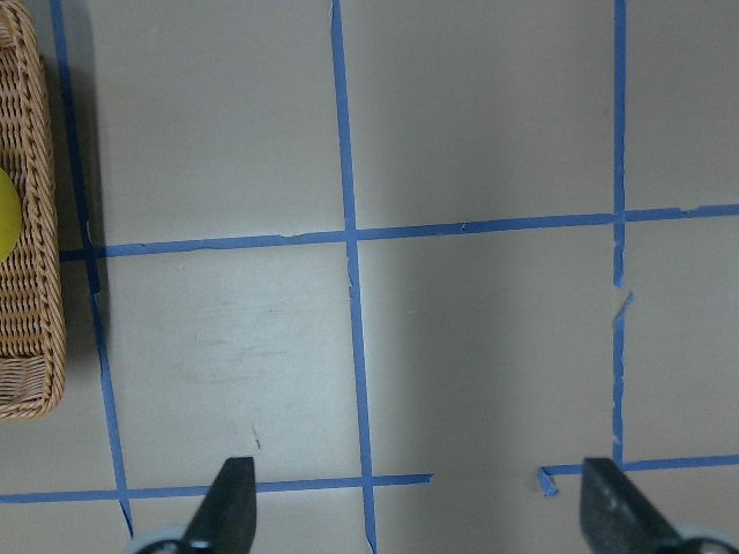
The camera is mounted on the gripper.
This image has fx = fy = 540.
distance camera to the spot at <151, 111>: 47.1 centimeters
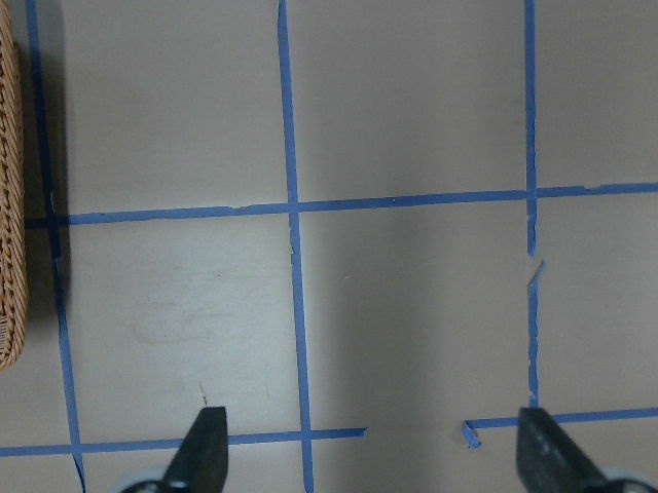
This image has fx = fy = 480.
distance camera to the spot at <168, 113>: 46.7 centimeters
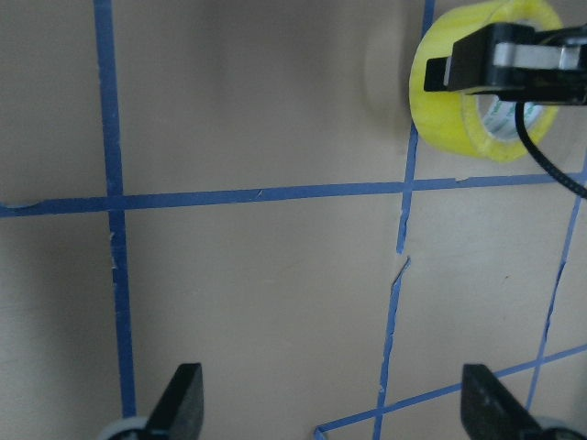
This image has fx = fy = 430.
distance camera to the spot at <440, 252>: 41.9 centimeters
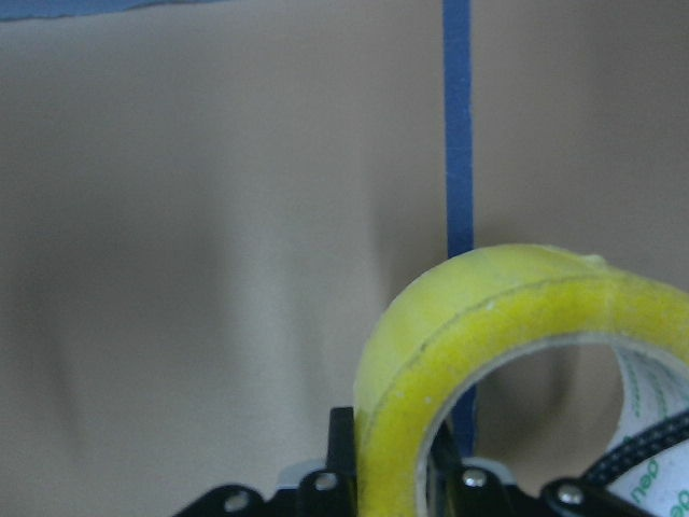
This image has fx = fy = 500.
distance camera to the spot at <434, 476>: 12.7 centimeters
